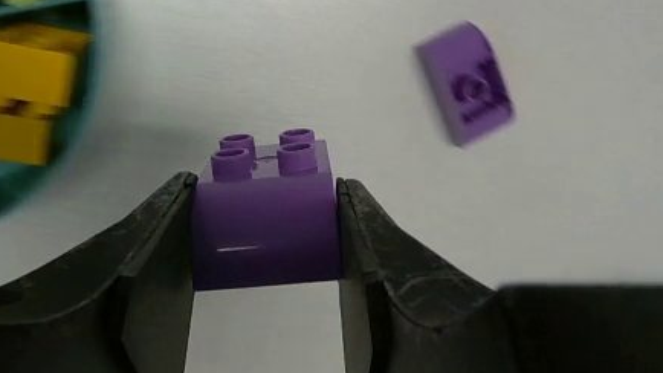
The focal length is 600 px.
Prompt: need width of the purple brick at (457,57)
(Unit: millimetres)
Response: 37 mm

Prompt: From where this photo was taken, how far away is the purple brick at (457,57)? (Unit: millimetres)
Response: 314 mm

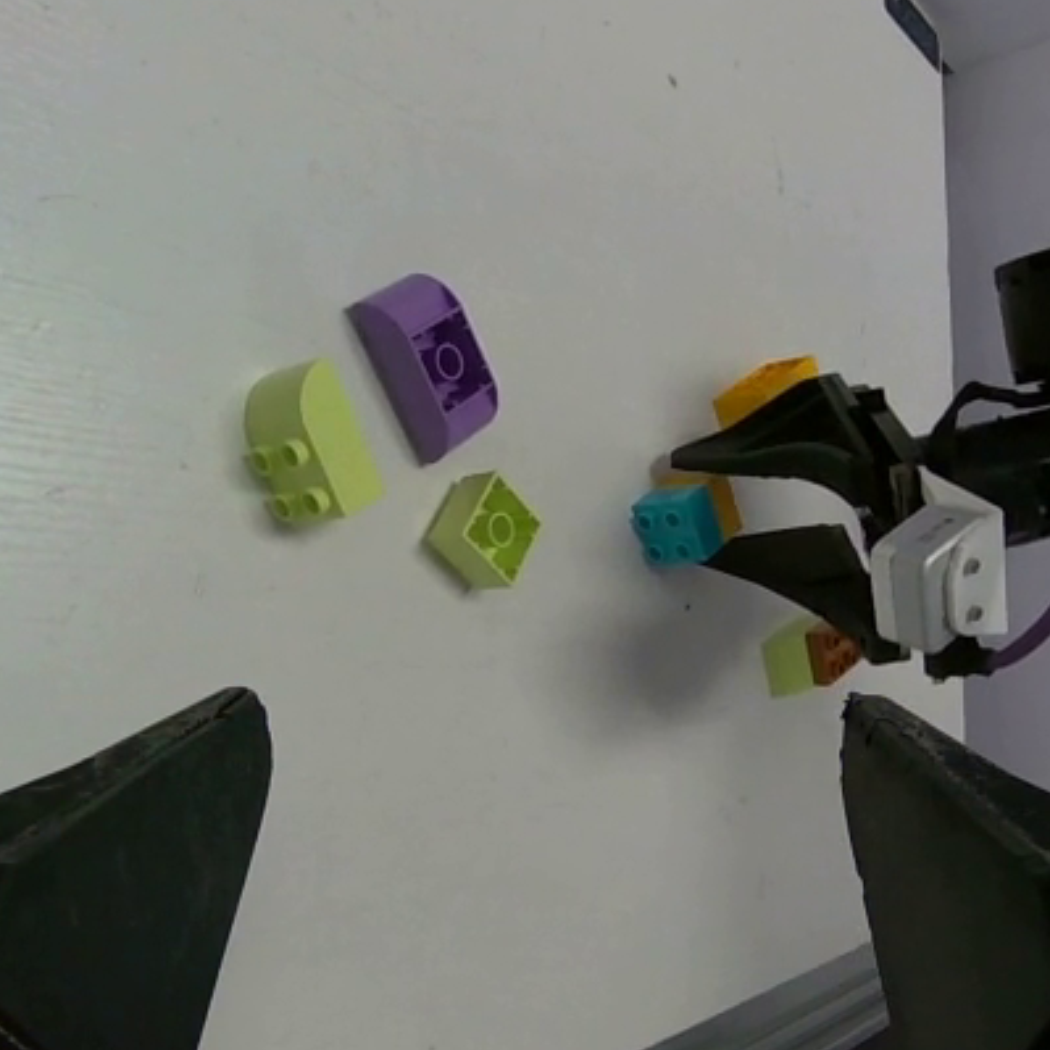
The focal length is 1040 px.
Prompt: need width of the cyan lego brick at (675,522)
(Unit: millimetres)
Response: 39 mm

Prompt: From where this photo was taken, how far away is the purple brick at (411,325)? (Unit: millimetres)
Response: 360 mm

